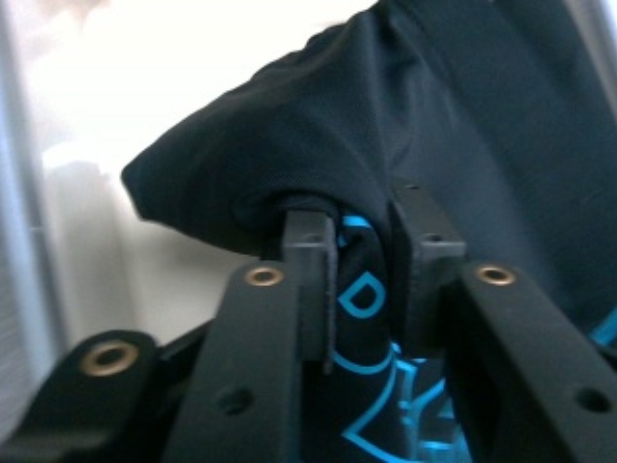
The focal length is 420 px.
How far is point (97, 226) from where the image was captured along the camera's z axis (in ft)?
0.613

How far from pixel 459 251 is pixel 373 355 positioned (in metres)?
0.030

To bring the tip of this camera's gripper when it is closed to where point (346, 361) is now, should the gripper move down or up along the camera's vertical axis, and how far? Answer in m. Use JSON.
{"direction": "down", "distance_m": 0.033}

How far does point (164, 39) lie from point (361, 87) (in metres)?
0.142

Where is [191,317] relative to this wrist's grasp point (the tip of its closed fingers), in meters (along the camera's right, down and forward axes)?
(-0.062, 0.043, 0.083)

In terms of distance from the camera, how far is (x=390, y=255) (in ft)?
0.304

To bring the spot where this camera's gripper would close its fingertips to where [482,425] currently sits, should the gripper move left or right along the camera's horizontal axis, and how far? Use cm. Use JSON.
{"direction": "right", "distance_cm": 2.0}

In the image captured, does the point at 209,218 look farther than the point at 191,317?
No

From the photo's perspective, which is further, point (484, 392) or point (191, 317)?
point (191, 317)

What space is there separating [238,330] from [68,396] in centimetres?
2.3

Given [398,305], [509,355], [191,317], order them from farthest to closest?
[191,317] > [398,305] > [509,355]

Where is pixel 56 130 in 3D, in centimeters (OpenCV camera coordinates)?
(-11.1, -4.5, 18.9)

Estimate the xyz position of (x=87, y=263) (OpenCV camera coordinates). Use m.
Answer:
(-0.095, 0.014, 0.183)

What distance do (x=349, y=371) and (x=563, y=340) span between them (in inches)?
1.78

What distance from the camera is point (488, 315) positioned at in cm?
6.4

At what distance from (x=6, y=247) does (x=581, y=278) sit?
24.6 cm

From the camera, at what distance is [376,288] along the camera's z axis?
0.301ft

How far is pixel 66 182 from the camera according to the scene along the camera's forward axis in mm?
186

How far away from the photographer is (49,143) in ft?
0.612

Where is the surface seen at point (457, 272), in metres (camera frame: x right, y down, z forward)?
(0.028, 0.008, 0.077)

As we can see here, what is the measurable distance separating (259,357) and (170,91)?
177 millimetres

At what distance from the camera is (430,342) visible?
0.085 metres

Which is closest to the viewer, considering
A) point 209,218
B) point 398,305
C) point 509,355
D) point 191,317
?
point 509,355

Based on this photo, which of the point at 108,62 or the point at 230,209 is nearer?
the point at 230,209

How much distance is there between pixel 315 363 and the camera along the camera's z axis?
0.088m

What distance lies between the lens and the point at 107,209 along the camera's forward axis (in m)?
0.189

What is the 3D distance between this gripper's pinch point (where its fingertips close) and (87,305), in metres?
0.131
